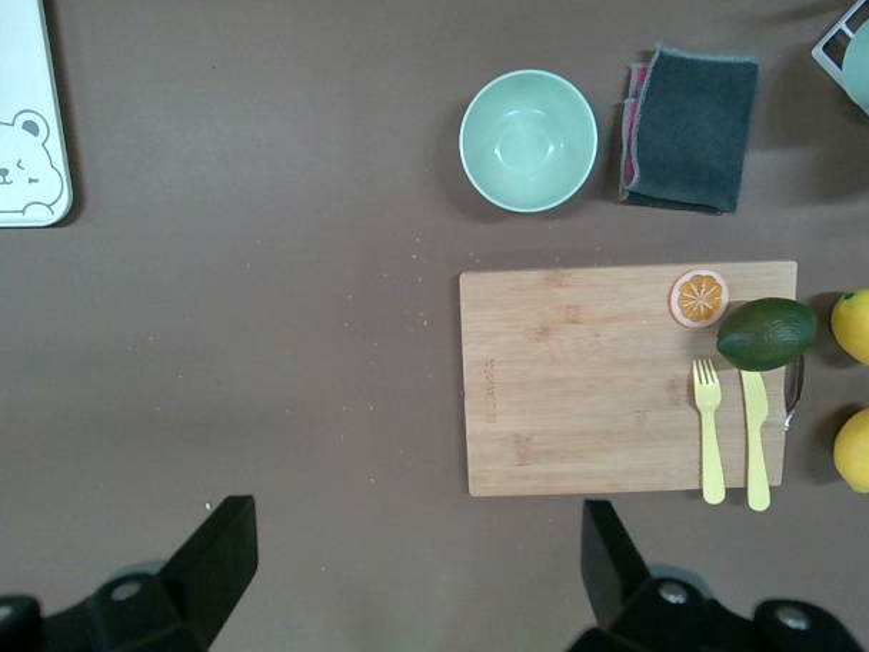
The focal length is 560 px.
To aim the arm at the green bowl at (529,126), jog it 7.8 centimeters right and 18.9 centimeters up.
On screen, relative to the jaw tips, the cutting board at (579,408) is higher.
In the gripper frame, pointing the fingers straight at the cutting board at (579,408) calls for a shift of 13.6 centimeters right and 8.6 centimeters down.
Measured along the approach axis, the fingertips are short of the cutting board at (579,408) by 39.4 centimeters.
